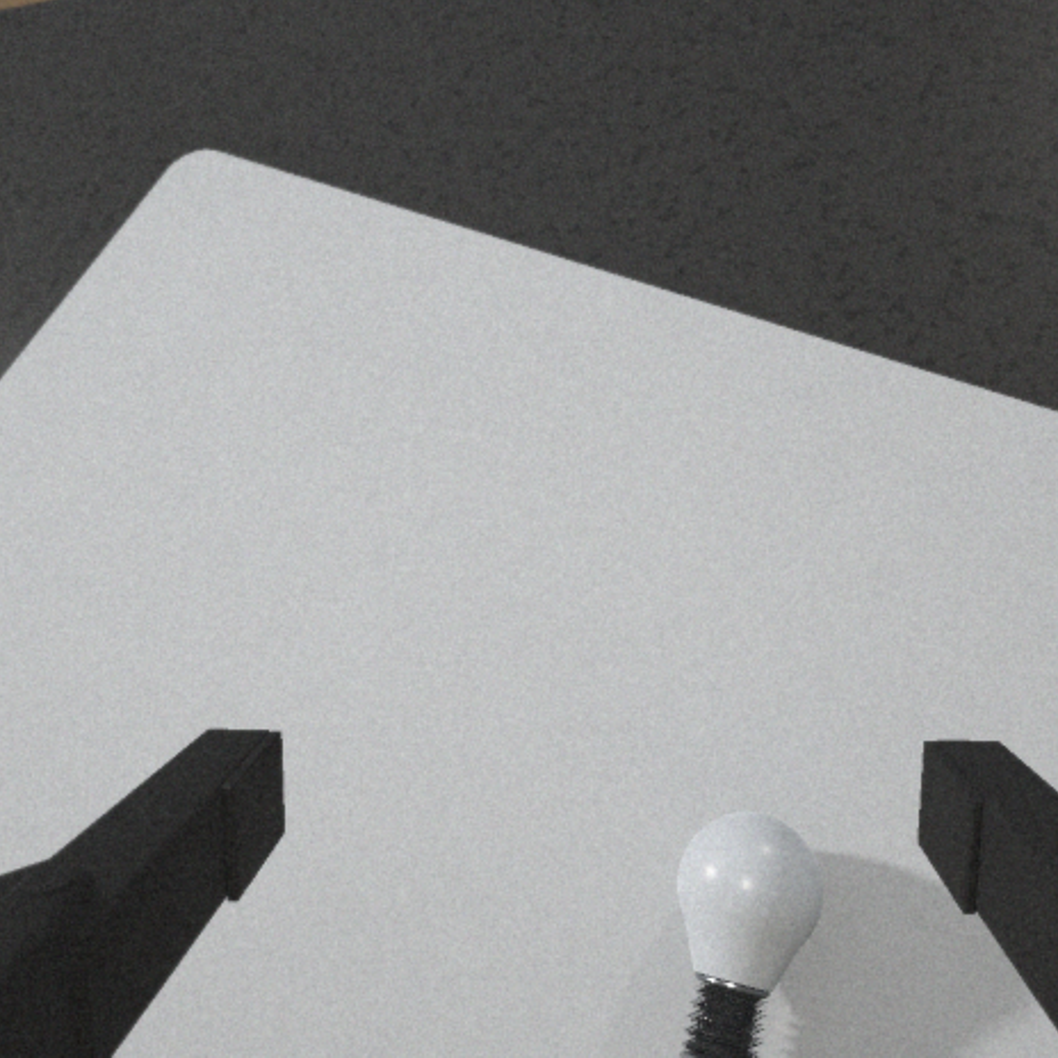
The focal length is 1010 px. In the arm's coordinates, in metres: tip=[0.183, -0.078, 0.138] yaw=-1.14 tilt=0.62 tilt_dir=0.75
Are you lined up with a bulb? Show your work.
Bulb: at (744, 924)
Spot straight below the gripper: (688, 858)
Gap right in the picture ≈ 0.013 m
Gap up in the picture ≈ -0.013 m
Picture right, in the arm's axes = (cos(yaw), sin(yaw)) = (cos(-1.14), sin(-1.14)) = (0.418, -0.909)
Picture up, in the arm's axes = (-sin(yaw), cos(yaw)) = (0.909, 0.418)
Move = gap right * picture right + gap up * picture up = 0.013 * (0.418, -0.909) + (-0.013) * (0.909, 0.418) = (-0.006, -0.017) m
Target = tip + move = (0.183, -0.078) + (-0.006, -0.017) = (0.177, -0.095) m
Distance to move = sqrt((-0.006)^2 + (-0.017)^2) = 0.018 m
Lined up (within 0.02 m)? 0.018 < 0.02, so yes
